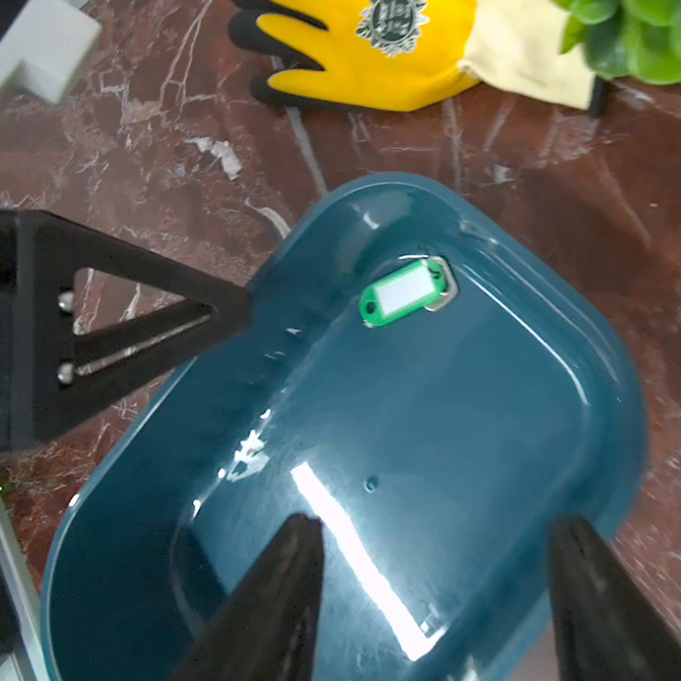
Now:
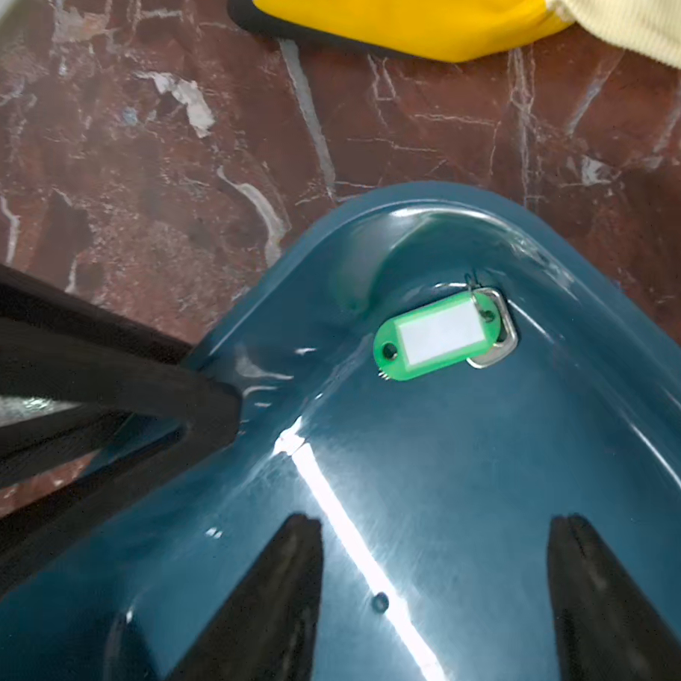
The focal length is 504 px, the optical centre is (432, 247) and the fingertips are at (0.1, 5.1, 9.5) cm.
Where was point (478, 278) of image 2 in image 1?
[428, 250]
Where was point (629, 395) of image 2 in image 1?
[535, 318]
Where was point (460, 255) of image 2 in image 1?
[414, 232]
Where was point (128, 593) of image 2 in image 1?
[187, 504]
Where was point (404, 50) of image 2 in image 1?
[372, 106]
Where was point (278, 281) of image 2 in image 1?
[289, 245]
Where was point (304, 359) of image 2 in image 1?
[309, 315]
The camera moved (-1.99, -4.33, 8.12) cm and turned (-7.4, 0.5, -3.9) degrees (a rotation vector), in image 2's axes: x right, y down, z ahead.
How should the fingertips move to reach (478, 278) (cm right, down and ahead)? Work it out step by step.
Same point in image 1: (428, 250)
Lens distortion: small
Without the rotation = (428, 250) rotated by (7.4, -0.5, 3.9) degrees = (426, 184)
Parallax in y = 184 - 278 = -94 px
Pixels from centre = 184 - 247 = -63 px
Depth = (focal length · move down - pixels from centre · move ahead) / parallax = (504 · (-4.33) - (-63) · 8.12) / (-94) = (-2182.32 - (-511.56)) / (-94) = -1670.76 / (-94) = 17.8 cm
Right of the camera = (x - centre x) · depth / focal length = (478 - 432) · 17.8 / 504 = 1.6 cm
Down from the camera = (y - centre y) · depth / focal length = (278 - 247) · 17.8 / 504 = 1.1 cm
Offset = (right, down, depth) - fingertips = (1.6, 1.1, 17.8) - (0.1, 5.1, 9.5) = (1.5, -4.0, 8.3) cm
Is that point where the fingertips would close? no
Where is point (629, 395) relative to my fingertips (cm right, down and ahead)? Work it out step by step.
Same point in image 1: (535, 318)
Lens distortion: small
Without the rotation = (535, 318) rotated by (7.4, -0.5, 3.9) degrees = (527, 259)
Parallax in y = 259 - 395 = -136 px
Pixels from centre = 259 - 247 = 12 px
Depth = (focal length · move down - pixels from centre · move ahead) / parallax = (504 · (-4.33) - 12 · 8.12) / (-136) = (-2182.32 - 97.44) / (-136) = -2279.76 / (-136) = 16.8 cm
Right of the camera ≈ 6.6 cm
Down from the camera ≈ 4.6 cm
Offset = (right, down, depth) - fingertips = (6.6, 4.6, 16.8) - (0.1, 5.1, 9.5) = (6.5, -0.5, 7.3) cm
Is that point where the fingertips would close? no
